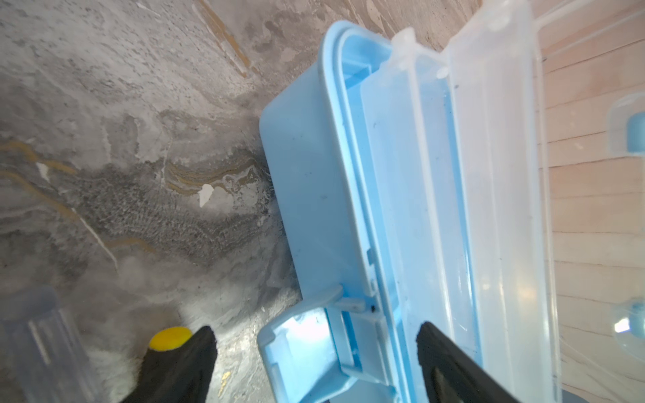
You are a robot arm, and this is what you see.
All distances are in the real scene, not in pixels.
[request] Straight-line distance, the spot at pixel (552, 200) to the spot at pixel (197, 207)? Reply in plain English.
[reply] distance from the spot at pixel (552, 200) to the spot at pixel (197, 207) is roughly 71.8cm
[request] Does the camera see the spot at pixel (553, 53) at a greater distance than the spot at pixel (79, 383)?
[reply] Yes
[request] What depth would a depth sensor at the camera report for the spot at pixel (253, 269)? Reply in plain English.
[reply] The depth at the spot at pixel (253, 269) is 15.0cm.
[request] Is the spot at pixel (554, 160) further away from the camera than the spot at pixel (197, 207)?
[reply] Yes
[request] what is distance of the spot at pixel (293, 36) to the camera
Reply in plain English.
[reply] The depth at the spot at pixel (293, 36) is 17.6cm.
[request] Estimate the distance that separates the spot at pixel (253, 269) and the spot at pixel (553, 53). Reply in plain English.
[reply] The segment joining the spot at pixel (253, 269) and the spot at pixel (553, 53) has a length of 71.3cm.
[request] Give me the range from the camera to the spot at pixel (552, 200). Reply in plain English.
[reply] The spot at pixel (552, 200) is at a depth of 51.4cm.
